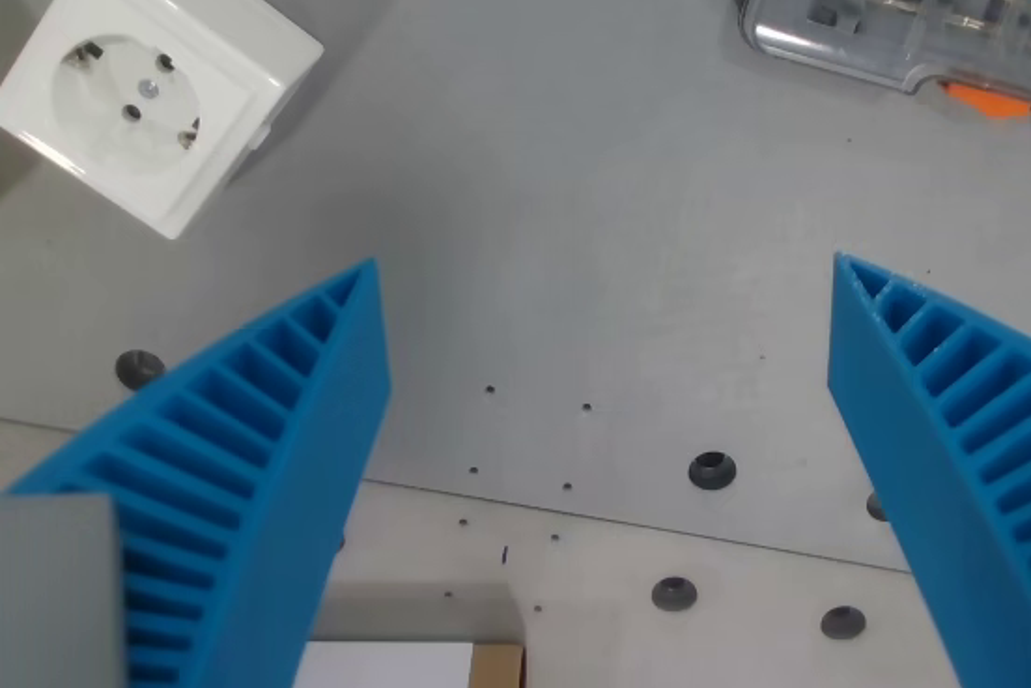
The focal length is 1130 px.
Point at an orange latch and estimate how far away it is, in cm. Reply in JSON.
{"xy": [987, 101], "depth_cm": 34.6}
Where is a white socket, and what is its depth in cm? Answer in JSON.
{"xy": [152, 70], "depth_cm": 32.5}
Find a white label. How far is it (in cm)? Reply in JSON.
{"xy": [402, 675], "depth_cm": 44.3}
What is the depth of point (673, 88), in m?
0.361
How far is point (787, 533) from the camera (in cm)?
43.9
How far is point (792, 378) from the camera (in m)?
0.409
